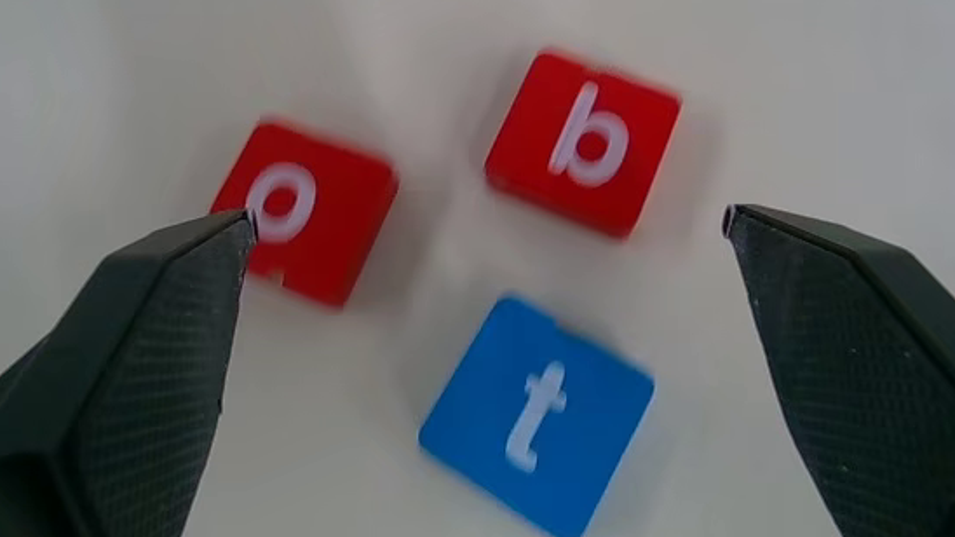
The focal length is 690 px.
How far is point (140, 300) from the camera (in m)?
0.069
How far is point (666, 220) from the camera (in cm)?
14.3
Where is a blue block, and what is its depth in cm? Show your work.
Pixel: (535, 415)
Edge pixels: (456, 368), (616, 464)
Span in the image = √((616 − 456)² + (464 − 368)²) = 187 px
True span ≈ 3.2 cm
Distance from the camera = focal length × true span ÷ span in the image = 690 × 3.2 ÷ 187 = 11.8 cm
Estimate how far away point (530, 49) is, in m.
0.162
